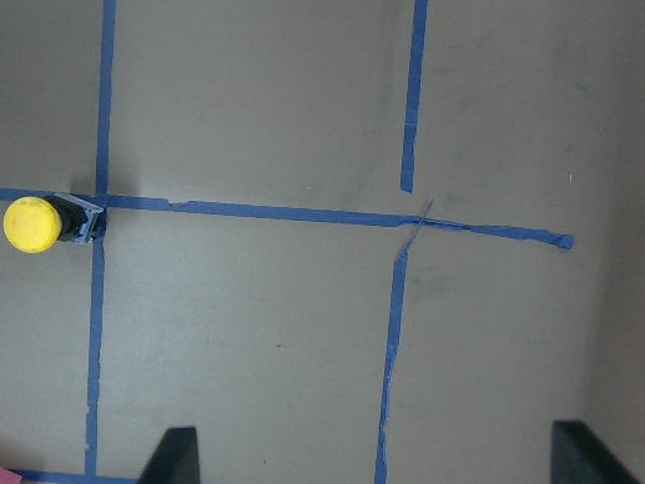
Looking through the camera, the surface at (606, 394) is about 474mm away.
Looking through the camera, the surface at (548, 135) is about 451mm away.
Looking through the camera, the surface at (524, 445) is about 480mm away.
Looking through the camera, the surface at (394, 326) is about 472mm away.
Looking through the camera, the surface at (326, 328) is about 473mm away.
